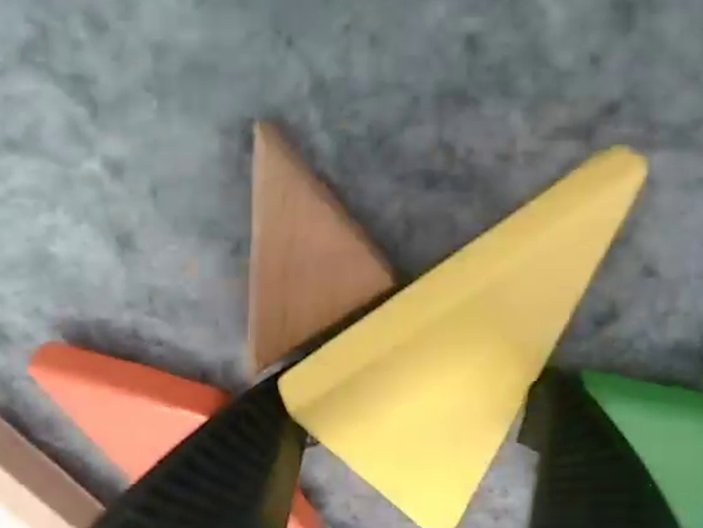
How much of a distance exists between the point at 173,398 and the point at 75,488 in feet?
0.13

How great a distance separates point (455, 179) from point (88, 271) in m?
0.07

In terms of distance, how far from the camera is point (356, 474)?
0.13m

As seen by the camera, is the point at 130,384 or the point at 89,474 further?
the point at 89,474

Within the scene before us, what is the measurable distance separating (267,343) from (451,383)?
0.03 meters

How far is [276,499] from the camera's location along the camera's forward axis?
9.4cm

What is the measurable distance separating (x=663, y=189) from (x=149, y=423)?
10.1cm

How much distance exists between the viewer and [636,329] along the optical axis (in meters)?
0.11

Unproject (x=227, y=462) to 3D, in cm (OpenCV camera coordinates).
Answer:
(-2.0, 3.1, 9.2)

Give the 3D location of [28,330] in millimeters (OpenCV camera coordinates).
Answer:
(-62, 13, 114)

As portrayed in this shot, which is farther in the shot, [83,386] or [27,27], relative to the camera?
[83,386]

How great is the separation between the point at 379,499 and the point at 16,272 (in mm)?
90

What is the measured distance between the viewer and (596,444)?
0.09 meters

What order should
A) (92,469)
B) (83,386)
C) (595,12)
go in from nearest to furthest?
(595,12)
(83,386)
(92,469)

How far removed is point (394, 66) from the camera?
8.8cm

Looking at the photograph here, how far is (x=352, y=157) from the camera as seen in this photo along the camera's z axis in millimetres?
95

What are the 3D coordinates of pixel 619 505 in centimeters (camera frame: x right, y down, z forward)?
(3.8, 3.4, 8.2)

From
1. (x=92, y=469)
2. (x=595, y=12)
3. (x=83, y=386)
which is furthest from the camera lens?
(x=92, y=469)

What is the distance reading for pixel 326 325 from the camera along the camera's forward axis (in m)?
0.10

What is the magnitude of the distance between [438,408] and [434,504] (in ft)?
0.09

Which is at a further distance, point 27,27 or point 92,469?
point 92,469

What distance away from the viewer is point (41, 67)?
0.09 metres

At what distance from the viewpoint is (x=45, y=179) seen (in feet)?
0.32
